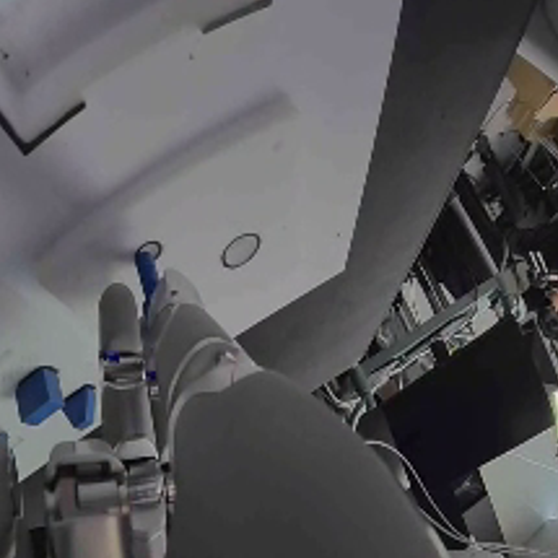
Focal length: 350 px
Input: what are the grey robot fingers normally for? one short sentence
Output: They're used to grasp and handle objects.
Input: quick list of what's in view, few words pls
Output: Robot gripper fingers, blue pieces, white surface with black markings, cables, dark panel
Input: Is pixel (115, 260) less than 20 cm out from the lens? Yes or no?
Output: Yes.
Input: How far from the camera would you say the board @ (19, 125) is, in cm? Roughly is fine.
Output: 7 cm or so.
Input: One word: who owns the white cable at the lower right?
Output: Unknown
